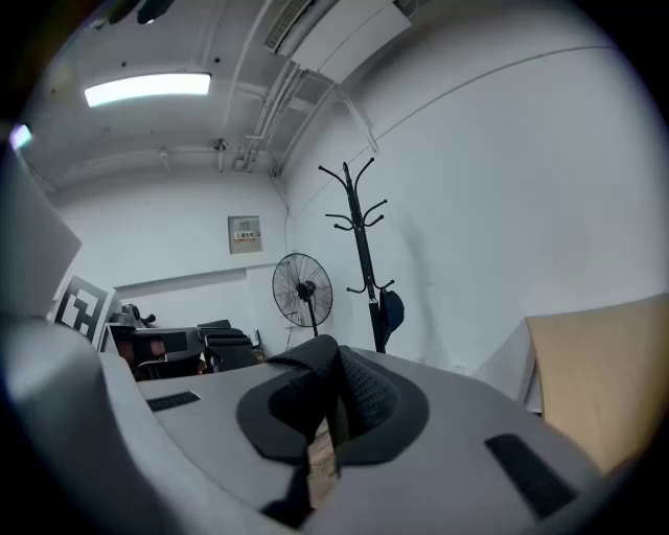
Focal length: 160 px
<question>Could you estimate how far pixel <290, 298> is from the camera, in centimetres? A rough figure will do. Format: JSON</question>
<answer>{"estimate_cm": 173}</answer>
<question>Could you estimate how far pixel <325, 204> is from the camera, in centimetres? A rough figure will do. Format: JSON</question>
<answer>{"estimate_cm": 183}</answer>
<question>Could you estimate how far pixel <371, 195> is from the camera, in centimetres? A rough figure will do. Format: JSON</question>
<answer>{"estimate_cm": 129}</answer>
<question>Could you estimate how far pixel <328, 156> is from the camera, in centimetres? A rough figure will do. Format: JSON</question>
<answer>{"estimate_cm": 167}</answer>
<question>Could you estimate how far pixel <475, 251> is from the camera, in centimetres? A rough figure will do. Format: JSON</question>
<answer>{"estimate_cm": 74}</answer>
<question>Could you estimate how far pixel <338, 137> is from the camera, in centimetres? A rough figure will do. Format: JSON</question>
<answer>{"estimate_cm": 150}</answer>
